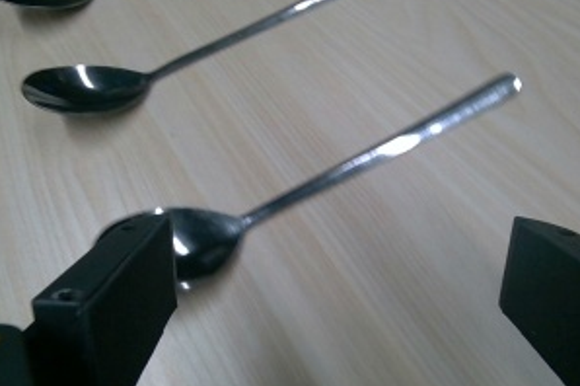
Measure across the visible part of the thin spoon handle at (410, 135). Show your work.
Physical size ≈ 13.6 cm
Edge pixels: (241, 220), (518, 81)
Apparent size = √((518 − 241)² + (220 − 81)²) = 310 px
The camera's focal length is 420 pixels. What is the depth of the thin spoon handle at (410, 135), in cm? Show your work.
Depth = focal length × physical size / apparent size = 420 × 13.6 / 310 = 18.4 cm
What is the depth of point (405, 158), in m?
0.17
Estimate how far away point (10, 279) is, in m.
0.16
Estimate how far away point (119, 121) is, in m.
0.19
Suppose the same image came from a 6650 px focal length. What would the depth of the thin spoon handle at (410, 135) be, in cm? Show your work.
Depth = focal length × physical size / apparent size = 6650 × 13.6 / 310 = 291.7 cm
